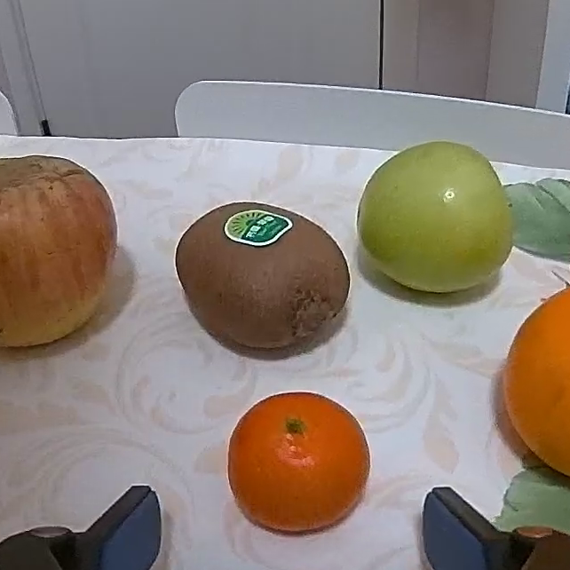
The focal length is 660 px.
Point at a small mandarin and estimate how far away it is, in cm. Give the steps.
Pixel: (296, 462)
Endpoints: (226, 463), (370, 463)
Size in the image = 370 - 226 = 144 px
Actual size ≈ 3.7 cm
Depth = focal length * actual size / size in the image = 660 * 3.7 / 144 = 17.0 cm
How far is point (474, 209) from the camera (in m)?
0.210
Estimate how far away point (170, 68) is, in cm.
123.8
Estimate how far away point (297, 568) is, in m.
0.167
